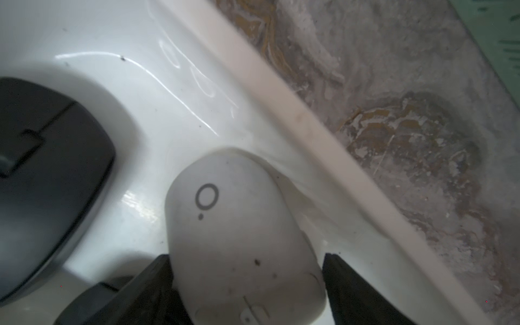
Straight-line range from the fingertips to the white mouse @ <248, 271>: 2.3 centimeters.
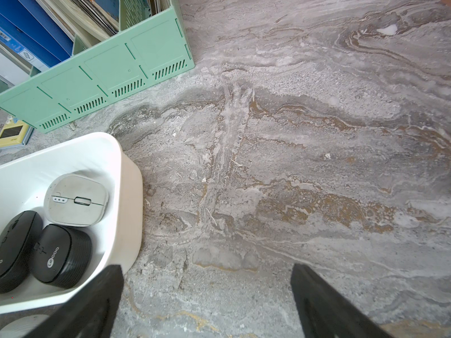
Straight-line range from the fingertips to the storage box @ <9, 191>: 35.6 centimeters.
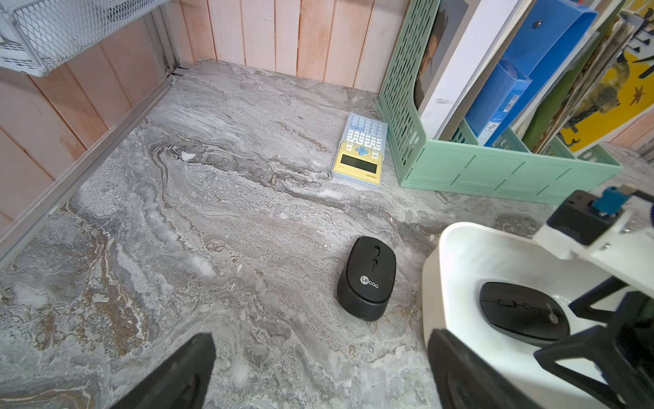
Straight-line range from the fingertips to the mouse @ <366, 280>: 15.8 centimeters.
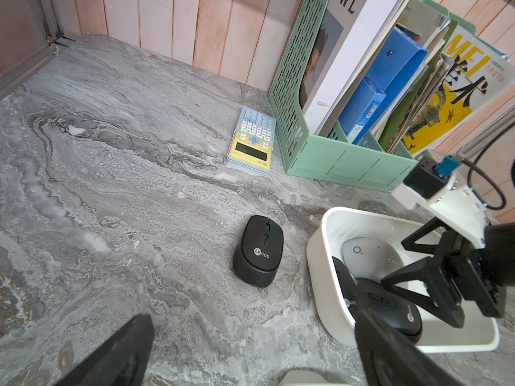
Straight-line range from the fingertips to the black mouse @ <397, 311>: 26.6 centimeters.
